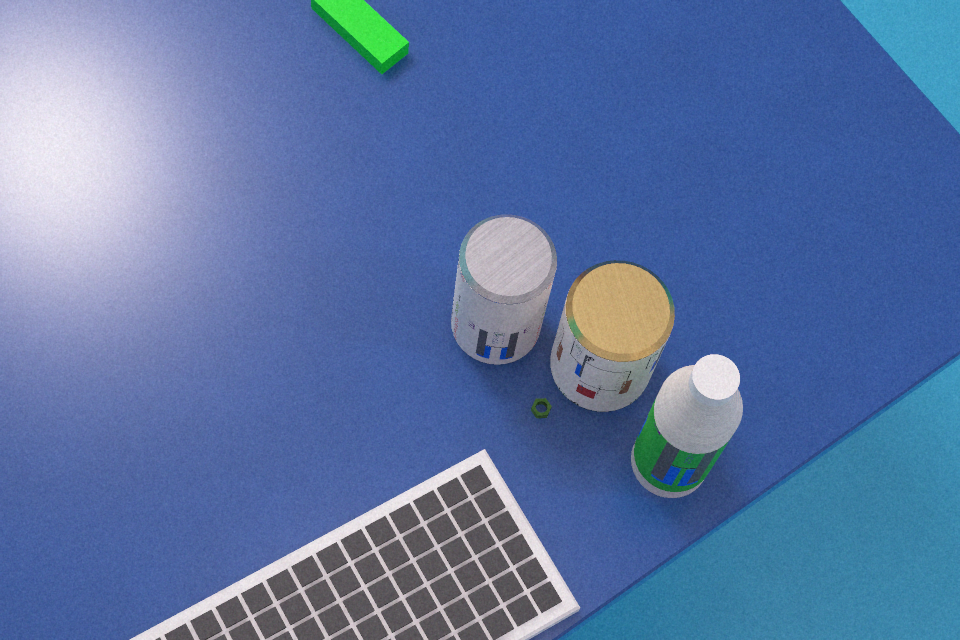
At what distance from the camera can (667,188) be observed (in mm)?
1282

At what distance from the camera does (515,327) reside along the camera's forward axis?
1.150 metres

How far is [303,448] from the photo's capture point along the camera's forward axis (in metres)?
1.185

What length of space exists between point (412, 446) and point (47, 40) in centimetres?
43.4

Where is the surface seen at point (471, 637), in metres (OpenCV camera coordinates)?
(-0.006, 0.214, 1.124)

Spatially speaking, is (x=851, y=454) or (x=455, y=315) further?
(x=851, y=454)

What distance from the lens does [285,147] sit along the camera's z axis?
127.5 cm

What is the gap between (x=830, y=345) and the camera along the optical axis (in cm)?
124.1

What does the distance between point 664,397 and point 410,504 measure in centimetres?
20.1

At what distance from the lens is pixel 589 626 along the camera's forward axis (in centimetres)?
186.5

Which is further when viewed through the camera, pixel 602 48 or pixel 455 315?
pixel 602 48

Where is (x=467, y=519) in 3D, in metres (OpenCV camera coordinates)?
(-0.009, 0.138, 1.155)

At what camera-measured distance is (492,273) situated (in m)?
1.112

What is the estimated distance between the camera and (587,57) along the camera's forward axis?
1.322 m

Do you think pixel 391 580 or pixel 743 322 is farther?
pixel 743 322

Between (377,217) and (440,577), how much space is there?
283 millimetres

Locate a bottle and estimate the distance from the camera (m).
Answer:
[688,427], 1.069 m

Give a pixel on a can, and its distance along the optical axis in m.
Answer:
[611, 335], 1.114 m

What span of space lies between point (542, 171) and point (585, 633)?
0.746m
